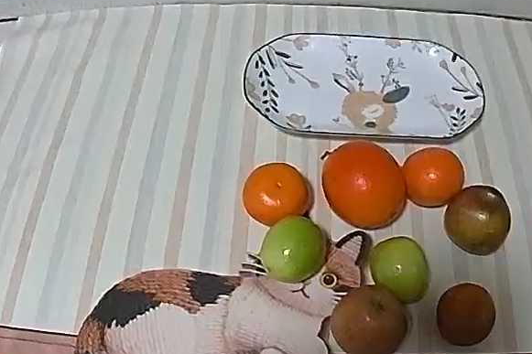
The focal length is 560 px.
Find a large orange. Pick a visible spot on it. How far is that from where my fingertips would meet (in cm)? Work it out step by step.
Where the fingertips would meet: pixel (251, 345), depth ≈ 13.1 cm
Large orange: pixel (363, 181), depth ≈ 51.1 cm
Forward = object depth − fingertip depth = 51.1 − 13.1 = 38.0 cm
Right of the fingertips ≈ 10.2 cm
Down from the fingertips ≈ -5.1 cm
Straight-line distance = √(forward² + right² + down²) = √(38.0² + 10.2² + (-5.1)²) = 39.7 cm
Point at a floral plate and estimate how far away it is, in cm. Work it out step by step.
Pixel: (377, 86)
Opposite edges: (243, 80), (484, 92)
Apparent size = √((484 − 243)² + (92 − 80)²) = 241 px
Real size ≈ 28.3 cm
Distance from the camera = focal length × real size ÷ apparent size = 560 × 28.3 ÷ 241 = 65.8 cm
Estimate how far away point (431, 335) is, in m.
0.486
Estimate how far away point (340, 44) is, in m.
0.665
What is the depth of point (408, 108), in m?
0.622
